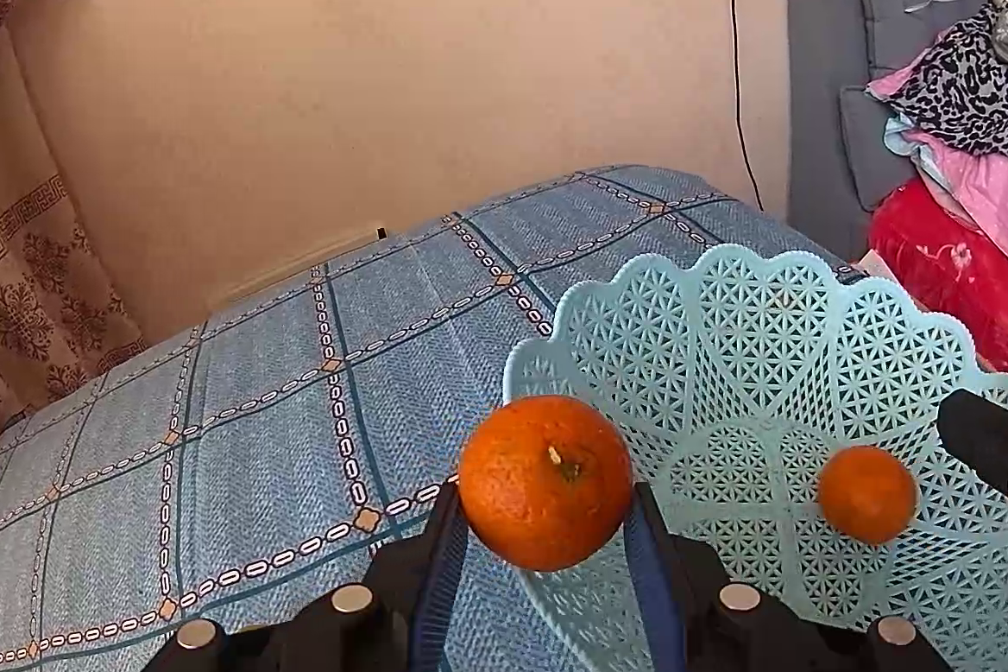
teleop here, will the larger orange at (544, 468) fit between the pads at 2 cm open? No.
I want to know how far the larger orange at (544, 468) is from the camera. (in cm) ~10.3 cm.
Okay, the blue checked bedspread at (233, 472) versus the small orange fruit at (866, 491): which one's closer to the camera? The small orange fruit.
